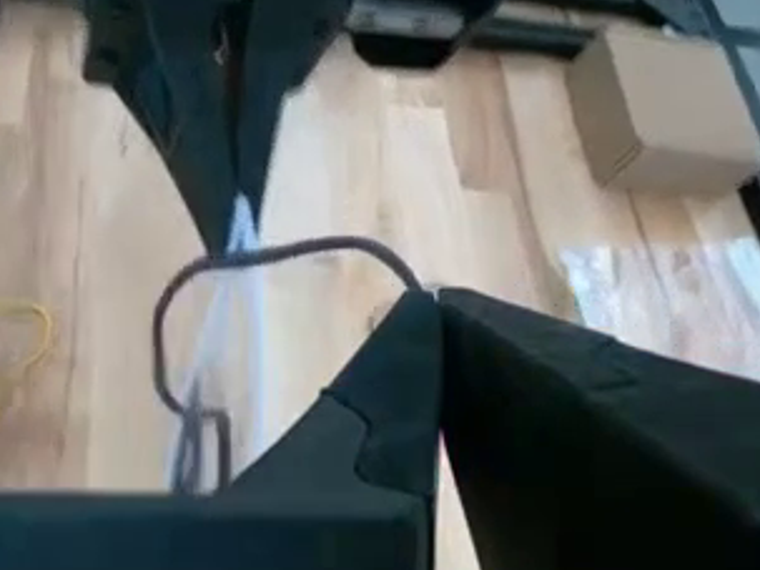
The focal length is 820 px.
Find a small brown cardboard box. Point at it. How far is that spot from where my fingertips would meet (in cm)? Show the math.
Where the fingertips would meet: pixel (435, 320), depth ≈ 10.9 cm
Small brown cardboard box: pixel (658, 99), depth ≈ 55.3 cm
Forward = object depth − fingertip depth = 55.3 − 10.9 = 44.4 cm
Right of the fingertips ≈ 19.5 cm
Down from the fingertips ≈ -7.5 cm
Total distance = √(forward² + right² + down²) = √(44.4² + 19.5² + (-7.5)²) = 49.1 cm
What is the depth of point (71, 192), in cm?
44.4
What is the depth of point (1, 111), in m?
0.458
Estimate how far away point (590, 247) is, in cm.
53.0
